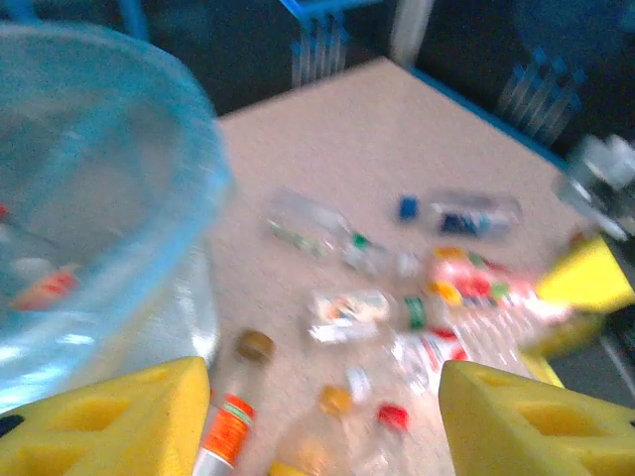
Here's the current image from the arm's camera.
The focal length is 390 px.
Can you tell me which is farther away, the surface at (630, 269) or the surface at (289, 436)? the surface at (289, 436)
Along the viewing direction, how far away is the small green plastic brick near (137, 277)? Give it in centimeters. no small green plastic brick visible
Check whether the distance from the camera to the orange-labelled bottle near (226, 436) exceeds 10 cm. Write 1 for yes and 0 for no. 1
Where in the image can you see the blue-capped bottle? (466, 213)
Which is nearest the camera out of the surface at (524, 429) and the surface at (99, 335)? the surface at (524, 429)
